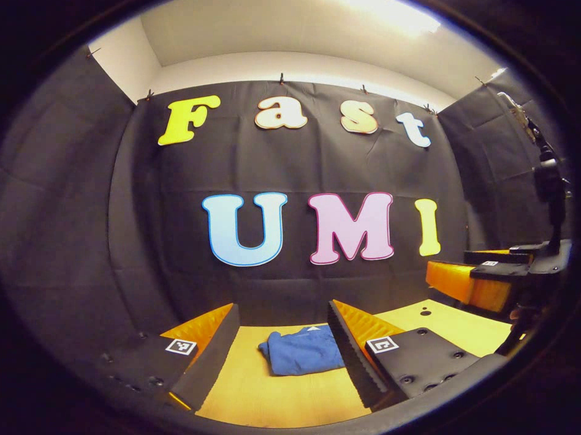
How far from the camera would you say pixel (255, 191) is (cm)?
Approximately 75.3 cm.

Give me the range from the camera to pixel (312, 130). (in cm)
It's 81.4 cm away.

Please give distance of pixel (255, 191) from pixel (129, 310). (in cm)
Roughly 83.1 cm in a straight line.

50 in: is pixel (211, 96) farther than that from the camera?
No.

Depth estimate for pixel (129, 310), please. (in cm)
It's about 53.8 cm away.

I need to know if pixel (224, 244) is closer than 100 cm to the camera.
Yes.

